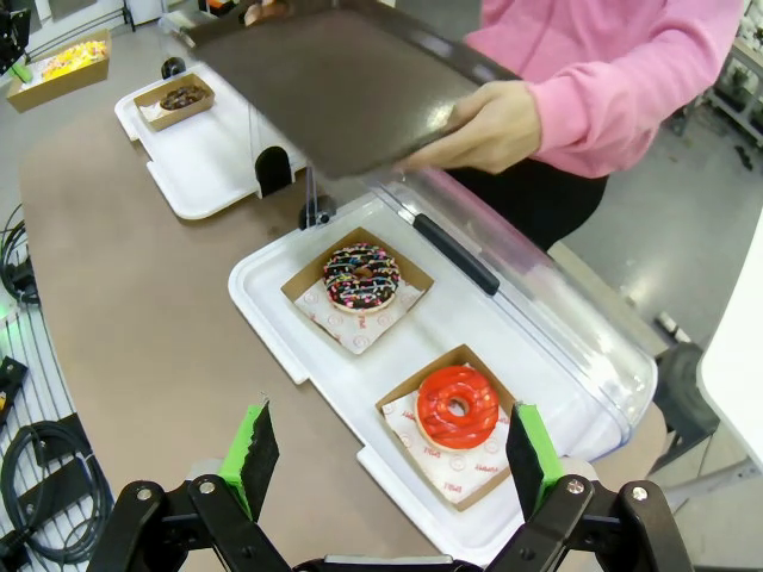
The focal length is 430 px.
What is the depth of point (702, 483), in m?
0.703
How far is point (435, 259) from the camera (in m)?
0.585
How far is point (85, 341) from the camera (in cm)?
47.5
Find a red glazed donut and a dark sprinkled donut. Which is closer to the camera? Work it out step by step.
Red glazed donut: pixel (459, 384), depth ≈ 45.1 cm
Dark sprinkled donut: pixel (361, 274), depth ≈ 52.1 cm
Depths: 45.1 < 52.1
Closer to the camera: red glazed donut
